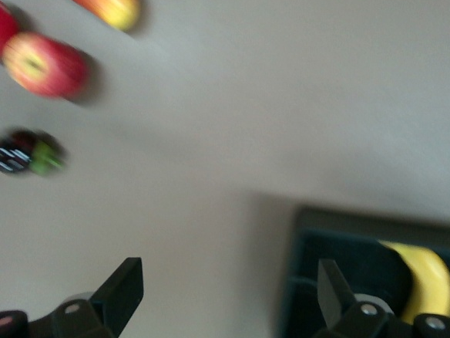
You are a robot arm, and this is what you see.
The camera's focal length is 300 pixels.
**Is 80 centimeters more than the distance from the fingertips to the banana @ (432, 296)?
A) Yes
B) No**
A

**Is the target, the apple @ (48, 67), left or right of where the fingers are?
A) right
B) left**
B

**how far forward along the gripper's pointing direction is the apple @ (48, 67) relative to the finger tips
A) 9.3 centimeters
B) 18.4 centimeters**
B

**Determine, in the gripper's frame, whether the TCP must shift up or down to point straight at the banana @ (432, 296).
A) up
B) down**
B

